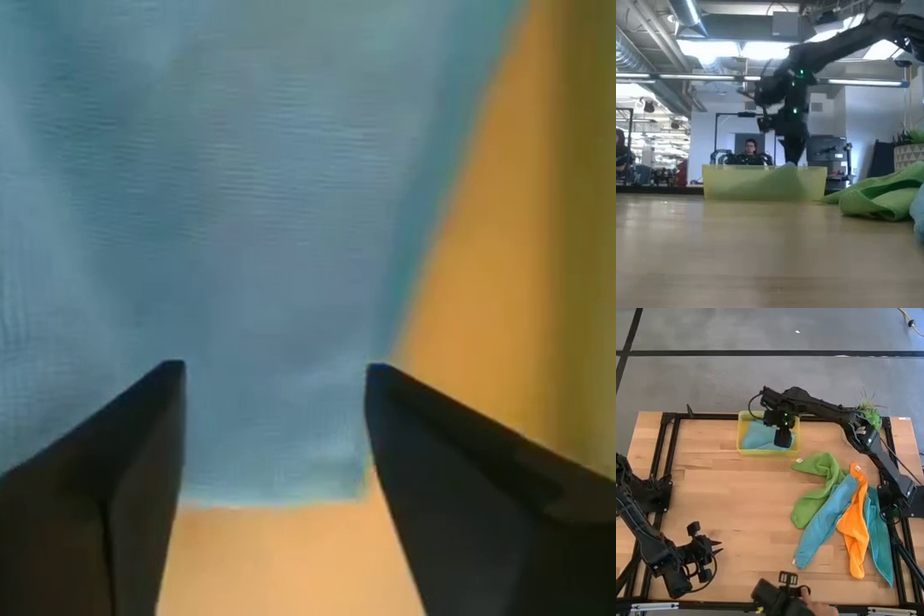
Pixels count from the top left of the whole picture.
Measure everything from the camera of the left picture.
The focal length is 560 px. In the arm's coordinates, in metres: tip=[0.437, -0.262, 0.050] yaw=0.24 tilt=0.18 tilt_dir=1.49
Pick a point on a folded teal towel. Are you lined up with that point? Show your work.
Folded teal towel: pixel (141, 223)
Going straight down, the gripper lands at: (255, 346)
Offset right in the image ≈ -0.030 m
Offset up in the image ≈ 0.033 m
Image right, in the arm's axes = (cos(yaw), sin(yaw)) = (cos(0.24), sin(0.24)) = (0.971, 0.238)
Image up, in the arm's axes = (-sin(yaw), cos(yaw)) = (-0.238, 0.971)
Move = offset right * image right + offset up * image up = -0.030 * (0.971, 0.238) + 0.033 * (-0.238, 0.971) = (-0.037, 0.025) m
Target = tip + move = (0.437, -0.262) + (-0.037, 0.025) = (0.400, -0.237) m
Length of the move = sqrt((-0.037)^2 + 0.025^2) = 0.045 m
Lined up (within 0.02 m)? 0.045 >= 0.02, so no
